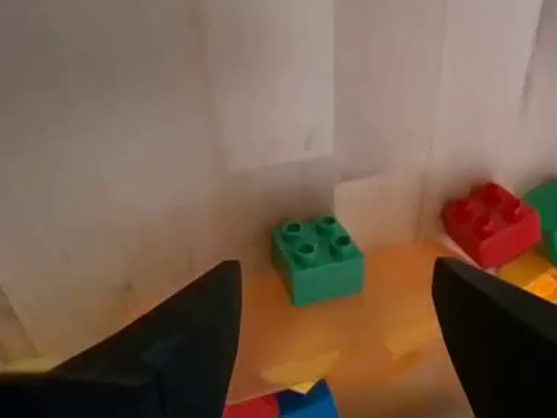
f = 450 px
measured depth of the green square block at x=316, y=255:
0.183 metres.
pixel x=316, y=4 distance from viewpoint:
0.157 metres.
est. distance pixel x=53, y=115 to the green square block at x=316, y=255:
0.109 metres.
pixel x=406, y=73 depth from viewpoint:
0.181 metres.
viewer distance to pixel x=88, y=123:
0.156 metres.
